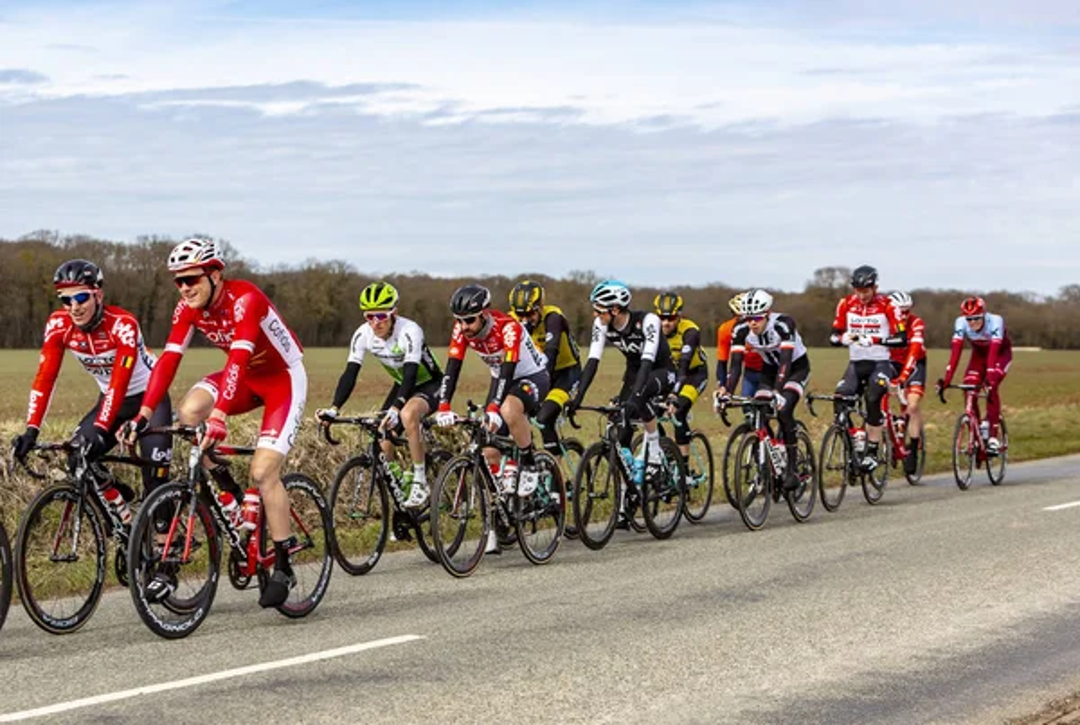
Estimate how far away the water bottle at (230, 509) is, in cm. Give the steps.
Edges: (226, 491), (235, 527)
Physical size ≈ 22.5 cm
Size in the image = √((235 − 226)² + (527 − 491)²) = 37 px
Focal length ≈ 1510 px
Depth = focal length × physical size ÷ size in the image = 1510 × 22.5 ÷ 37 = 918.2 cm
